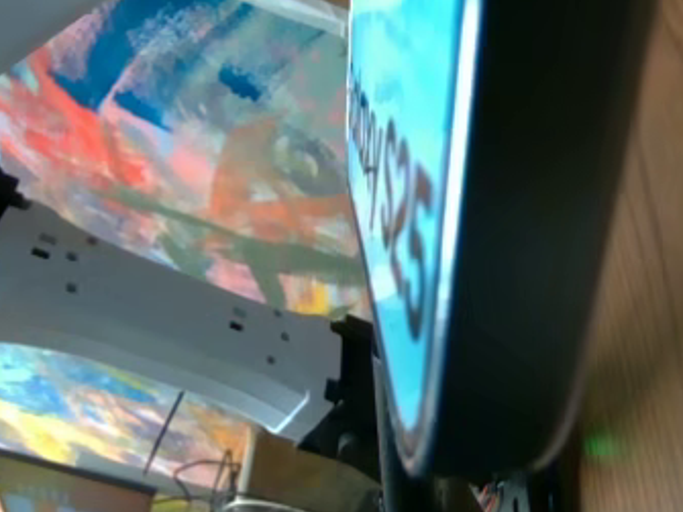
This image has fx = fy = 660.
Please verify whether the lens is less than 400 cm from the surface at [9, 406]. Yep
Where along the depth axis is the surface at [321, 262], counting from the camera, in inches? 46.5 in
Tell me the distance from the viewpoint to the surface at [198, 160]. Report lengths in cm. 104.8 cm
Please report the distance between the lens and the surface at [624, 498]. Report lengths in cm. 34.7 cm
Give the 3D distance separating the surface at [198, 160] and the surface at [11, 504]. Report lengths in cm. 122.8 cm
